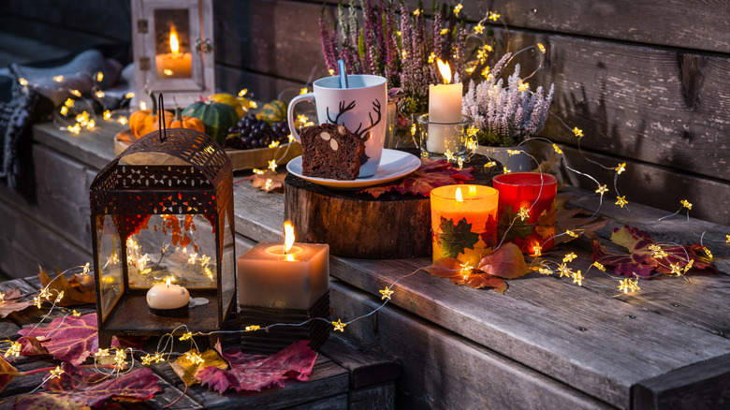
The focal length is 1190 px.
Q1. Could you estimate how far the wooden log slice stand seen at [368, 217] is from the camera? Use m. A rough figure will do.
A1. 1.44

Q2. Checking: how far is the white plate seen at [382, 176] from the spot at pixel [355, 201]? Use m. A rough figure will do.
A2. 0.06

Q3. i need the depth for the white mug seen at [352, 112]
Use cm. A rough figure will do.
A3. 145

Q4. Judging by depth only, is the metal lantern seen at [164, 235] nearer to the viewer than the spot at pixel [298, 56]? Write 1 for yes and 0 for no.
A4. 1

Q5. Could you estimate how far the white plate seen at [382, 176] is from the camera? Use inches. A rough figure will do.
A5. 58

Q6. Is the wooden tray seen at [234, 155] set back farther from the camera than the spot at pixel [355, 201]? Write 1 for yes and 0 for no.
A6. 1

